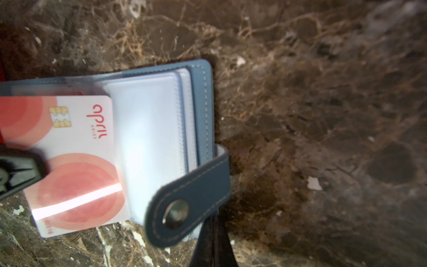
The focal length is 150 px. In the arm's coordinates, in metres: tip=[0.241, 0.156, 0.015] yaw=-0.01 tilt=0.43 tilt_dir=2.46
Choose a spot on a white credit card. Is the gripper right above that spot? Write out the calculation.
White credit card: at (76, 150)
Going straight down, the gripper lands at: (213, 218)
Offset right in the picture ≈ -0.079 m
Offset up in the picture ≈ 0.044 m
Picture right, in the arm's axes = (cos(yaw), sin(yaw)) = (cos(-0.01), sin(-0.01)) = (1.000, -0.010)
Picture up, in the arm's axes = (-sin(yaw), cos(yaw)) = (0.010, 1.000)
Move = offset right · picture right + offset up · picture up = -0.079 · (1.000, -0.010) + 0.044 · (0.010, 1.000) = (-0.079, 0.045) m
Goal = tip + move = (0.241, 0.156) + (-0.079, 0.045) = (0.162, 0.201) m
Distance to move = √((-0.079)² + 0.045²) = 0.091 m
Lined up (within 0.02 m)? 0.091 ≥ 0.02, so no
